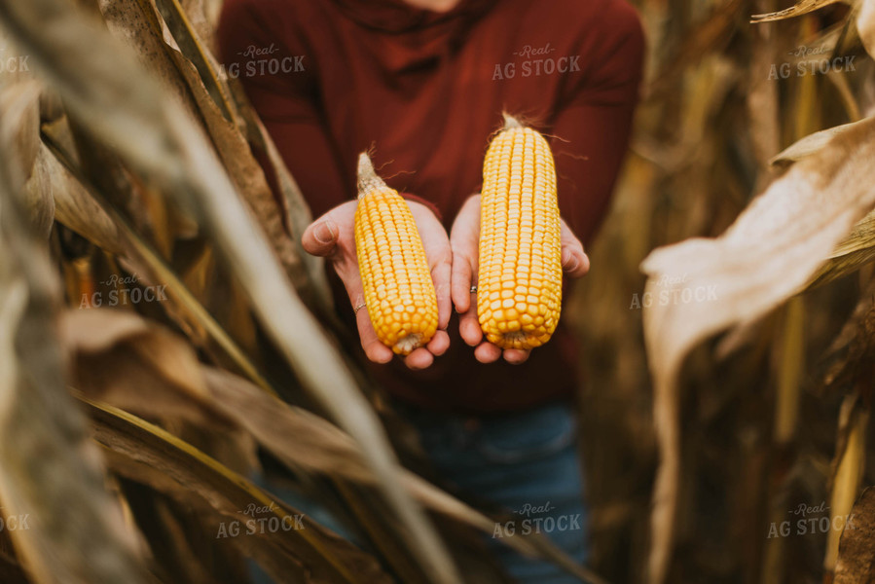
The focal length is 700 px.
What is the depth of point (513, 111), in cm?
60.6
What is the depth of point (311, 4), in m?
0.587
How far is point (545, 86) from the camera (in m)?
0.614
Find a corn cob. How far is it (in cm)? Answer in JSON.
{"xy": [520, 241], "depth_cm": 53.0}
